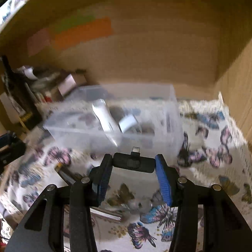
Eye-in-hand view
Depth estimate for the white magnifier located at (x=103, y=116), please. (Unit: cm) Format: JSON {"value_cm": 26.8}
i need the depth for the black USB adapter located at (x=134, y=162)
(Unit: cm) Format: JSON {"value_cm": 11.1}
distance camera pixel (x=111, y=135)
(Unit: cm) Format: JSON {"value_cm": 16.9}
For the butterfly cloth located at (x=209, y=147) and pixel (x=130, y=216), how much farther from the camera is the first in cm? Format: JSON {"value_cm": 6.1}
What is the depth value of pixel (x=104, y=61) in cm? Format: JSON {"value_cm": 33.2}
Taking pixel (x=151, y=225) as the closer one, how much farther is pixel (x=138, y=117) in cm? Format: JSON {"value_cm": 17.4}
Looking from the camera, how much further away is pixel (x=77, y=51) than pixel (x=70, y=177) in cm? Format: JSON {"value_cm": 12.8}
